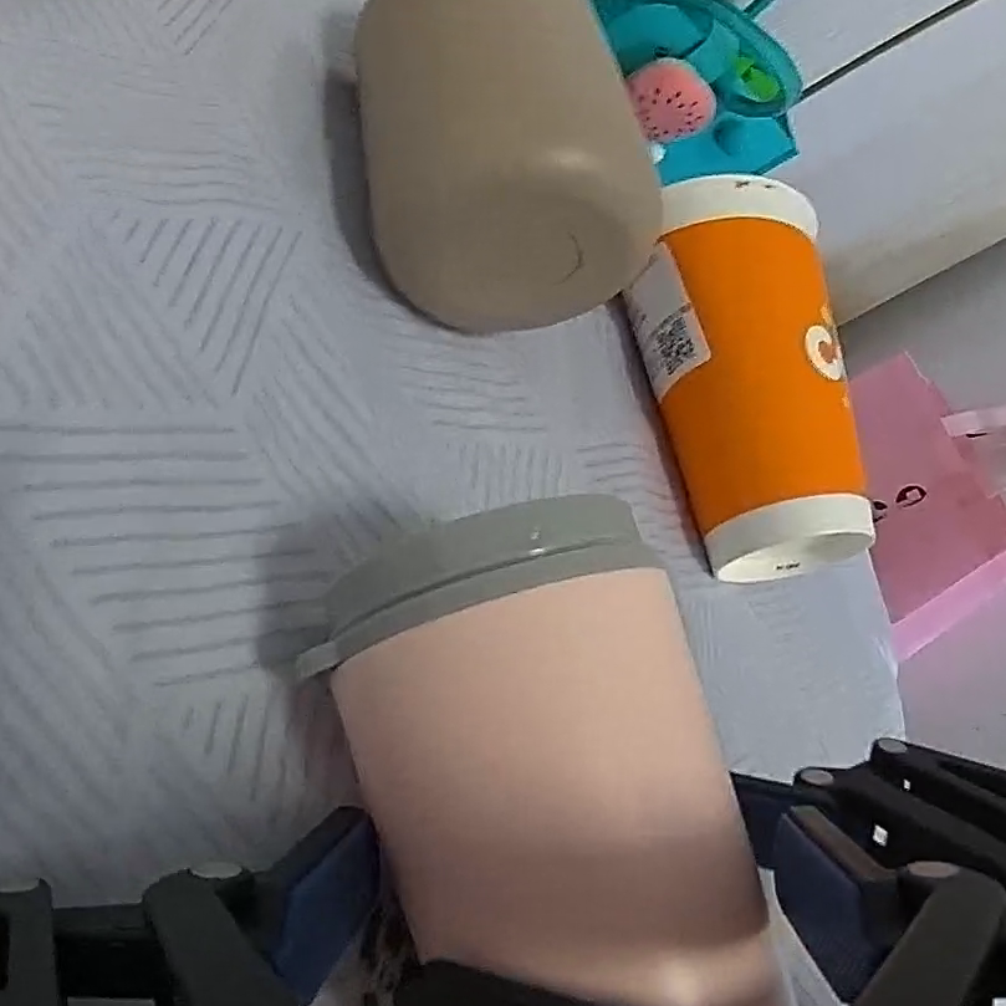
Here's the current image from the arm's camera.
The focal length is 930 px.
Operator: How wide is the cup located at [733, 320] from the gripper's point of view? No need to be exact. Tell me briefly.
Robot: I'd estimate 65 mm.
Operator: What distance separates the cup located at [733, 320] from the camera? No need to be exact. Tell me briefly.
Robot: That's 293 mm.
Operator: If you measured straight from the cup located at [733, 320] to the pink bag located at [954, 505] with a ruler, what would you get? No need to be exact. Tell me briefly.
Robot: That's roughly 659 mm.
